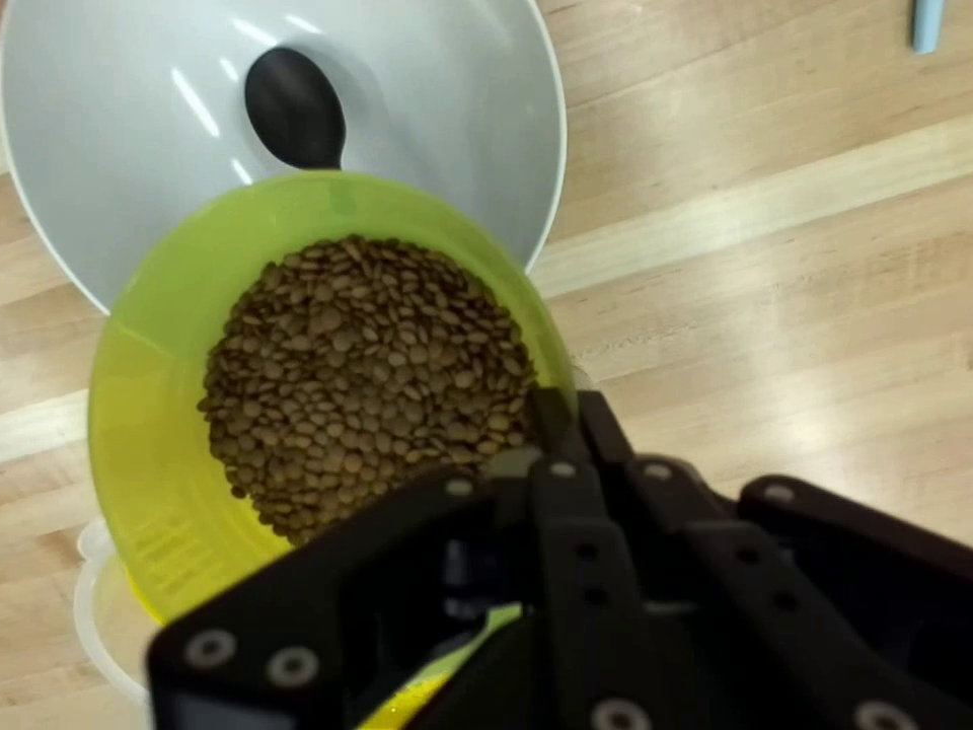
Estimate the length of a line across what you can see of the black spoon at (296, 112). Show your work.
True size ≈ 3.5 cm
Opposite edges: (255, 130), (337, 95)
Apparent size = √((337 - 255)² + (130 - 95)²) = 89 px
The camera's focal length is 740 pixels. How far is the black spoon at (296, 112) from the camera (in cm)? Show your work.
Distance = focal length × true size / apparent size = 740 × 3.5 / 89 = 29.1 cm
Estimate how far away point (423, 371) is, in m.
0.20
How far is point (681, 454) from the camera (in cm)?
39.1
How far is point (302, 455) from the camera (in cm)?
20.9
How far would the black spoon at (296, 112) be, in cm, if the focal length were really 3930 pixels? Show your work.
Distance = focal length × true size / apparent size = 3930 × 3.5 / 89 = 154.6 cm
